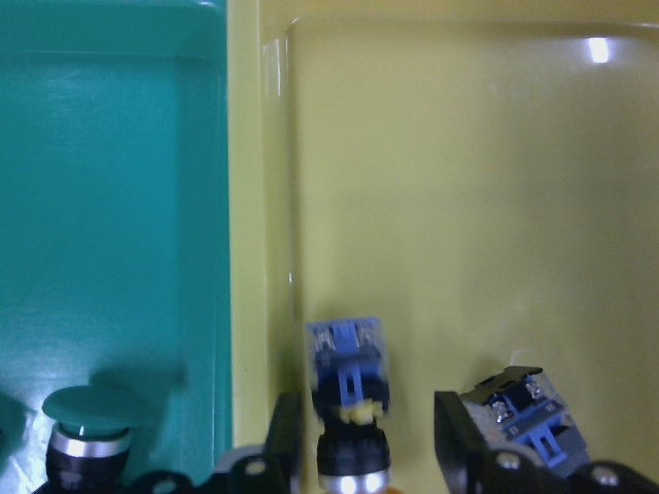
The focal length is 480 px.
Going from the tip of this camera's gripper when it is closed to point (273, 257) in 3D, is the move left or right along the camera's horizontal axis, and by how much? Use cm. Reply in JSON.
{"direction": "left", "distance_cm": 3.6}

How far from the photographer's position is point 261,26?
8.03 inches

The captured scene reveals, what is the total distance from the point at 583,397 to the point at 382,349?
0.378 ft

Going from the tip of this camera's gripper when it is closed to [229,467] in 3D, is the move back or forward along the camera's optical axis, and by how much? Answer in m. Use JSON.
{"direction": "back", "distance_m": 0.050}

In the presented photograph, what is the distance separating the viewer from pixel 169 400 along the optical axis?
0.21 m

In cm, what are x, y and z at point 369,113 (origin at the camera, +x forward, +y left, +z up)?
(23.5, -1.8, 6.5)

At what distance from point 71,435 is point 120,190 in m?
0.10

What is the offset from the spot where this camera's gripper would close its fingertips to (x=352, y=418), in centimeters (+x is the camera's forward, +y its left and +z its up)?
(0.8, 0.4, -0.3)

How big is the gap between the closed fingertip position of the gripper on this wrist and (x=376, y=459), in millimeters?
16

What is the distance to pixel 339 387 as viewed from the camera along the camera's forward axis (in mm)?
172

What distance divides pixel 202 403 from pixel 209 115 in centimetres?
13.3

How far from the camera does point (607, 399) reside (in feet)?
0.75

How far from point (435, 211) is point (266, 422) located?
123 millimetres

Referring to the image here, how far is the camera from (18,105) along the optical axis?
22.1 centimetres

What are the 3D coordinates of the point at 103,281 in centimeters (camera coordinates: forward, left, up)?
(21.5, 10.2, -1.5)

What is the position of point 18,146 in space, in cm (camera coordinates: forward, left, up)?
(21.8, 14.4, 4.6)

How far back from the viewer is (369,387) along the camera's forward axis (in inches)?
6.92

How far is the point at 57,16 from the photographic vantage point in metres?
0.21

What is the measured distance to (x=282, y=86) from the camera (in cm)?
23.1

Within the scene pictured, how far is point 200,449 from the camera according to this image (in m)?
0.21

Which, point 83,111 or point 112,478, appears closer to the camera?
point 112,478

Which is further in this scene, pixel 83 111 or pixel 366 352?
pixel 83 111

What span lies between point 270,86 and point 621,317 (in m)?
0.20

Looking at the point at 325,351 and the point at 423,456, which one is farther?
the point at 423,456

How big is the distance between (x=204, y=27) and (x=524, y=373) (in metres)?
0.20
